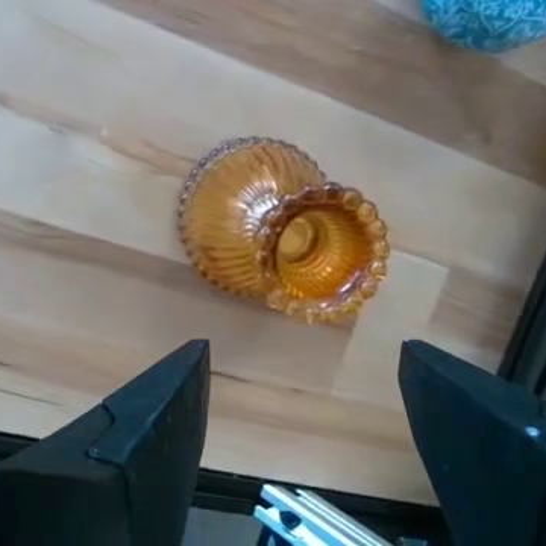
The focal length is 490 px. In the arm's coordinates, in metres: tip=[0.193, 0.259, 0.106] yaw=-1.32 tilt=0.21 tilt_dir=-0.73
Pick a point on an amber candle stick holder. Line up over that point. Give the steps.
Amber candle stick holder: at (282, 232)
Where the gripper would land: (283, 315)
Error right in the image ≈ 0.000 m
Error up in the image ≈ 0.023 m
Image right, in the arm's axes = (cos(yaw), sin(yaw)) = (cos(-1.32), sin(-1.32)) = (0.248, -0.969)
Image up, in the arm's axes = (-sin(yaw), cos(yaw)) = (0.969, 0.248)
Move = error right * image right + error up * image up = 0.000 * (0.248, -0.969) + 0.023 * (0.969, 0.248) = (0.022, 0.006) m
Target = tip + move = (0.193, 0.259) + (0.022, 0.006) = (0.215, 0.265) m
Length of the move = sqrt(0.022^2 + 0.006^2) = 0.023 m
Lined up before moving (within 0.02 m)? 0.023 >= 0.02, so no
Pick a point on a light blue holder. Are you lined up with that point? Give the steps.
Light blue holder: at (489, 25)
Where the gripper would land: (283, 315)
Error right in the image ≈ 0.091 m
Error up in the image ≈ 0.092 m
Image right, in the arm's axes = (cos(yaw), sin(yaw)) = (cos(-1.32), sin(-1.32)) = (0.248, -0.969)
Image up, in the arm's axes = (-sin(yaw), cos(yaw)) = (0.969, 0.248)
Move = error right * image right + error up * image up = 0.091 * (0.248, -0.969) + 0.092 * (0.969, 0.248) = (0.112, -0.065) m
Target = tip + move = (0.193, 0.259) + (0.112, -0.065) = (0.305, 0.194) m
Length of the move = sqrt(0.112^2 + (-0.065)^2) = 0.129 m
Lined up (within 0.02 m)? 0.129 >= 0.02, so no
